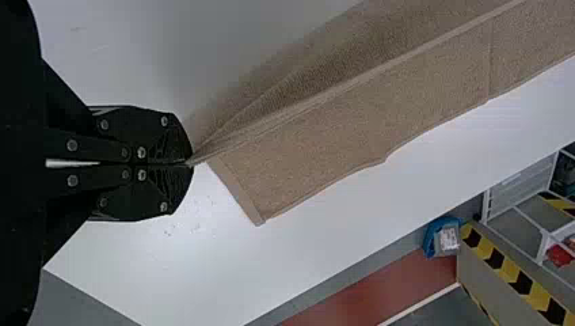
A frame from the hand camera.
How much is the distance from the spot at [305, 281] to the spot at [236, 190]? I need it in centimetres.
25.2 centimetres
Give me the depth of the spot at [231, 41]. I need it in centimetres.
27.9 centimetres
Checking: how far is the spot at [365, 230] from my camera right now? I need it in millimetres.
501 millimetres
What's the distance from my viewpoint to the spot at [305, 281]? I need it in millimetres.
524 millimetres
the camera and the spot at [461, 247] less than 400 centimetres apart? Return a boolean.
true
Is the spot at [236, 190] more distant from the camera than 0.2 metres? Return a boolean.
true
